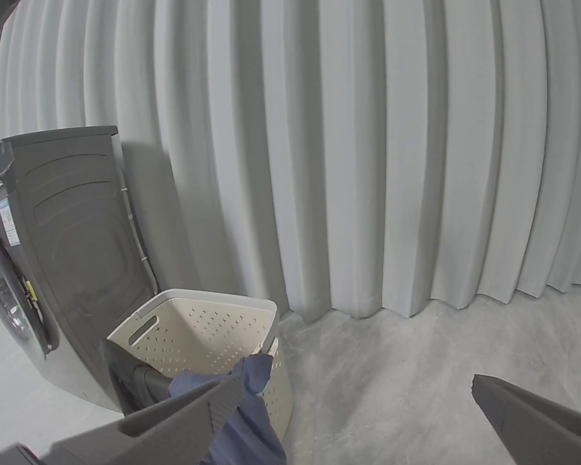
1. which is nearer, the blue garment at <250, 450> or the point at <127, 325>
blue garment at <250, 450>
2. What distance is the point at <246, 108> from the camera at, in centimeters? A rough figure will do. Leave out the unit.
76
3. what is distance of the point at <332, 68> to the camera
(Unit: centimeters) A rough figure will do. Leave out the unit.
71
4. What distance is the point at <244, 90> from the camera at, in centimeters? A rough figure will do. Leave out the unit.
74
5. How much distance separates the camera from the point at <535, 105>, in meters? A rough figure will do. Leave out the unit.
0.54
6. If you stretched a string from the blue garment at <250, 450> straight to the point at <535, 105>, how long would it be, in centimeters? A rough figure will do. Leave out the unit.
125
